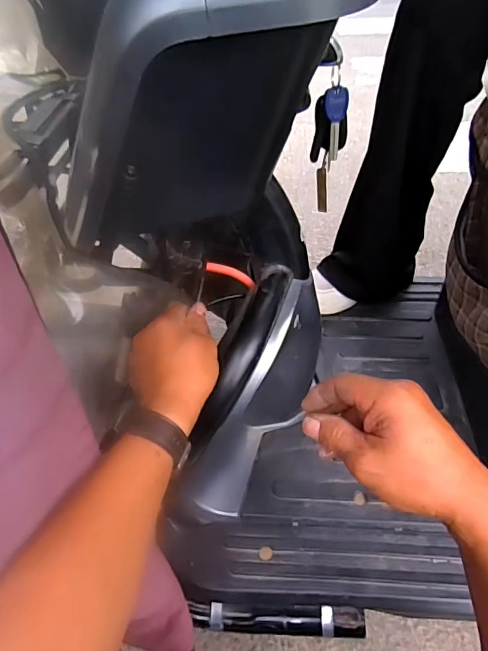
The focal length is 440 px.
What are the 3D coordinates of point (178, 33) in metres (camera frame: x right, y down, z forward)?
(-0.040, -0.177, 0.266)

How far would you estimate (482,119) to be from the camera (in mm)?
552

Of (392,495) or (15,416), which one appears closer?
(15,416)

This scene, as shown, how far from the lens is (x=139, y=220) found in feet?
1.288

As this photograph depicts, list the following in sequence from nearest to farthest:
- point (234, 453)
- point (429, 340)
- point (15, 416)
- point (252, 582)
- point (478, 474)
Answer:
point (15, 416) < point (478, 474) < point (252, 582) < point (234, 453) < point (429, 340)

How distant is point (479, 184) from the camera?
0.542 metres

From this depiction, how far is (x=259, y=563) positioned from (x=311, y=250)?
0.935 metres

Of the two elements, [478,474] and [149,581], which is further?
[149,581]

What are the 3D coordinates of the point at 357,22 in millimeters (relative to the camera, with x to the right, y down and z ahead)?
(303, -808, 1171)

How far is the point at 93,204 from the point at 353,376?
0.249 meters

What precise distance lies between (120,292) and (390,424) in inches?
11.37

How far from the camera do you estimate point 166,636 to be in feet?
1.569

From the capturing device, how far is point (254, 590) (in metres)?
0.513

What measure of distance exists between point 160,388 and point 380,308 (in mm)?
559

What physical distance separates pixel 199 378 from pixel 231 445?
0.839ft

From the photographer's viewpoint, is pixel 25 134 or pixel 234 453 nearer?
pixel 25 134

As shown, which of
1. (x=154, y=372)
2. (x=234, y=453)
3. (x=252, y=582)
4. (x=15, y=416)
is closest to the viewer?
(x=15, y=416)

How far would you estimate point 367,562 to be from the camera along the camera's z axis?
1.668ft

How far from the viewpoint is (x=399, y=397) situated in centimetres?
30.6

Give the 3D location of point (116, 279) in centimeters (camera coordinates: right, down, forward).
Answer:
(-12.9, -4.7, 44.3)

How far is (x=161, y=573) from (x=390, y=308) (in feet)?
1.938

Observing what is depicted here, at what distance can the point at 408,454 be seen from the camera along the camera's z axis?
0.942ft

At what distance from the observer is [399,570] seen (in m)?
0.496
